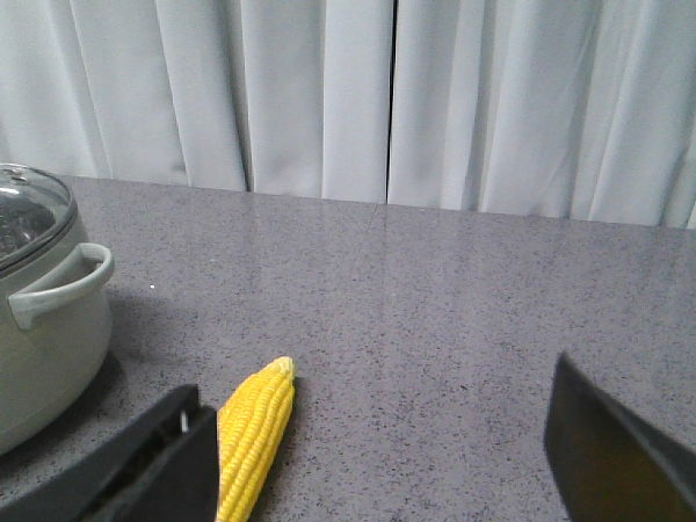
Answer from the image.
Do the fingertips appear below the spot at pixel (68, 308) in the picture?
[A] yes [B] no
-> A
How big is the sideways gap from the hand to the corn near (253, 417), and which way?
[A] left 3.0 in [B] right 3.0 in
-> A
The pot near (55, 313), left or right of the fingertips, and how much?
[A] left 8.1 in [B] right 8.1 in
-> A
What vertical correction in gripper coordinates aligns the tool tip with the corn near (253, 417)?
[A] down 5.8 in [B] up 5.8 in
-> A
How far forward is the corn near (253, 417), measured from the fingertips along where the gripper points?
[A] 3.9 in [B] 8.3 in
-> B
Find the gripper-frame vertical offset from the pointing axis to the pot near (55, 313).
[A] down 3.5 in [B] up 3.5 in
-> A
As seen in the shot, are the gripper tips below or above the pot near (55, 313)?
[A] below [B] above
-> A
